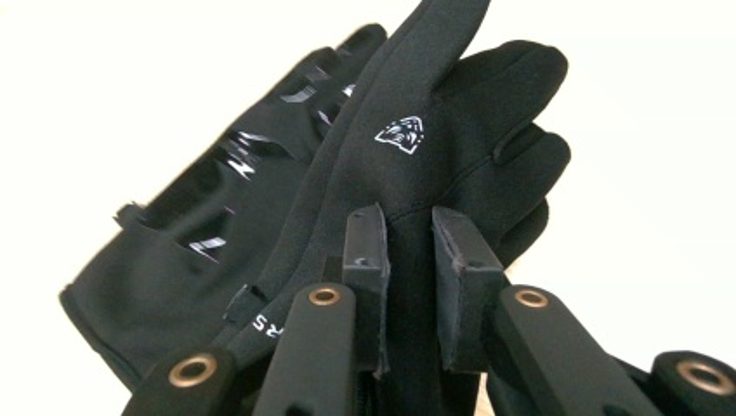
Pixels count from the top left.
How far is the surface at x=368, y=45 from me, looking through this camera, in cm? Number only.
21.8
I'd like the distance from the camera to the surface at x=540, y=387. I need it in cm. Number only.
4.9
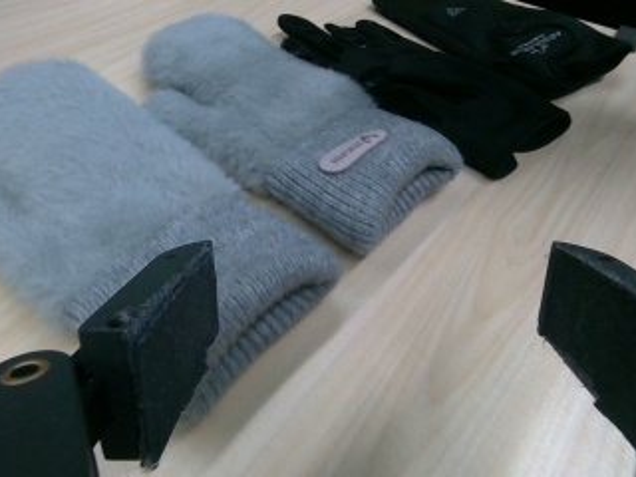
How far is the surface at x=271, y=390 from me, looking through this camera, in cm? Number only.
15.9
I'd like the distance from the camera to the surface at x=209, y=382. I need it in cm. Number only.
14.8
